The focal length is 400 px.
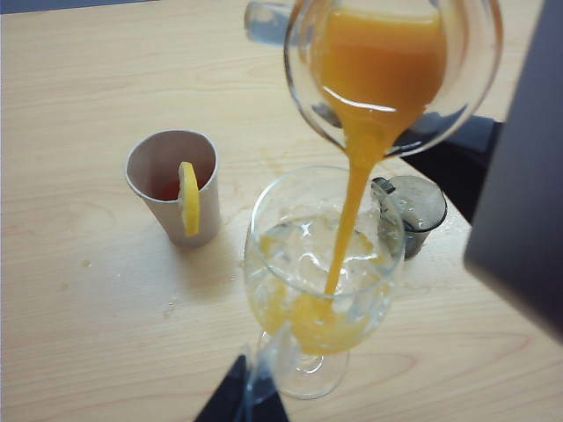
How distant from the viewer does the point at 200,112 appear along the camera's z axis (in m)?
0.478

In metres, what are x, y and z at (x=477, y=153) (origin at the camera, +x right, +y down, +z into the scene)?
(0.062, -0.019, 0.132)

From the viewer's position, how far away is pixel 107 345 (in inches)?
12.98

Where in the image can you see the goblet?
[322,265]

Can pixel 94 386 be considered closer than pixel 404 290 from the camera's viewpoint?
Yes

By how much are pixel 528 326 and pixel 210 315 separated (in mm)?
274

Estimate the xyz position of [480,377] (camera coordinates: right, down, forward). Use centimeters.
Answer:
(15.4, 13.3, 32.3)

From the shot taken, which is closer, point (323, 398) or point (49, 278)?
point (323, 398)

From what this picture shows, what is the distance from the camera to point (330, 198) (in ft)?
0.633

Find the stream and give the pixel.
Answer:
[352,211]

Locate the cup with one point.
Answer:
(391, 75)

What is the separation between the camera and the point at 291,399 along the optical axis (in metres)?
0.311

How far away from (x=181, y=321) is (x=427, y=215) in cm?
22.6

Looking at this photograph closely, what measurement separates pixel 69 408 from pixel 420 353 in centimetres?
27.9

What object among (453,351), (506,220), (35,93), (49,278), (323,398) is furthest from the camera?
(35,93)

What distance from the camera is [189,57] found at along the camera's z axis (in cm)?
53.2

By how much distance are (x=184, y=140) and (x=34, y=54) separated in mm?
340

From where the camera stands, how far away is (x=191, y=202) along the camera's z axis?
0.270m

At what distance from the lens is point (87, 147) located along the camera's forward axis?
44.3 centimetres

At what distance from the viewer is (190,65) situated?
524mm
